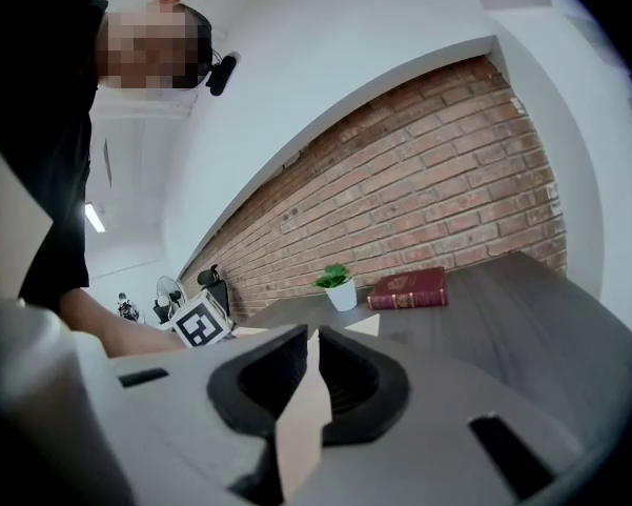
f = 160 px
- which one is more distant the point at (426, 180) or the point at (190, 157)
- The point at (190, 157).
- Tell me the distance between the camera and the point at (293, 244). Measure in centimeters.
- 84.4 centimetres.
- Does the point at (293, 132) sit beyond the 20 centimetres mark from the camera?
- Yes.
